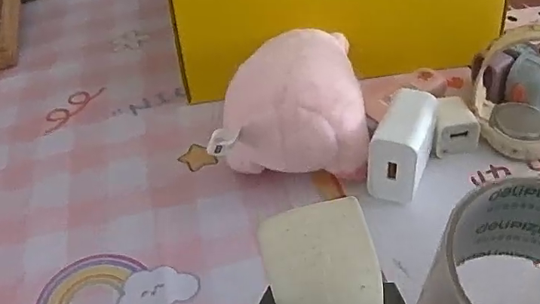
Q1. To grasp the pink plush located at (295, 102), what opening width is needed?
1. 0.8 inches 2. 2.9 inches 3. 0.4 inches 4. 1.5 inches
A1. 2. 2.9 inches

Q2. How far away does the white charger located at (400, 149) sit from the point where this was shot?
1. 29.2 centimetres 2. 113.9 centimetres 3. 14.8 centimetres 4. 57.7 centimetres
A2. 1. 29.2 centimetres

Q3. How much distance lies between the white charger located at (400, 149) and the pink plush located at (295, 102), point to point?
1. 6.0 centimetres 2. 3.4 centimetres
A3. 1. 6.0 centimetres

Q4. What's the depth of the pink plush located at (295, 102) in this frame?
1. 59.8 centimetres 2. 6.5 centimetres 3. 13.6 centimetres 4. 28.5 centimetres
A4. 4. 28.5 centimetres

